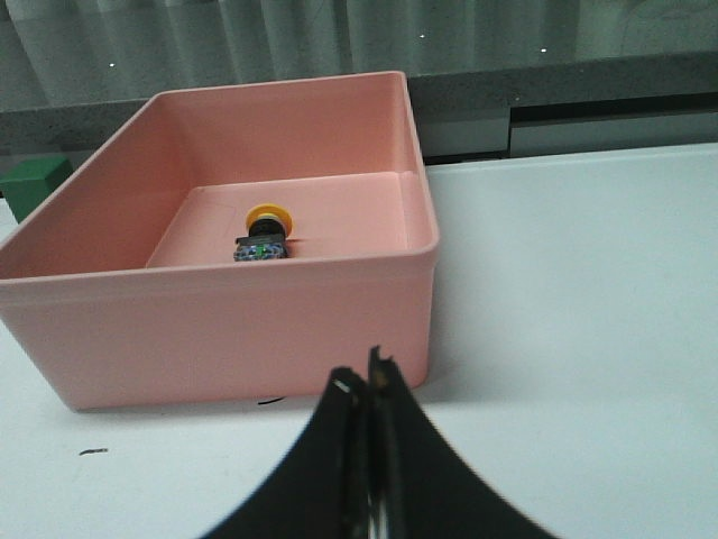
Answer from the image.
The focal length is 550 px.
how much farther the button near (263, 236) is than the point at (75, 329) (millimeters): 129
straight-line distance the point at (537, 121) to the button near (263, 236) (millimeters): 330
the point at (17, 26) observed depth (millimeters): 1025
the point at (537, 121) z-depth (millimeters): 581
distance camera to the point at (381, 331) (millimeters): 292
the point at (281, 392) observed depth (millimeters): 323
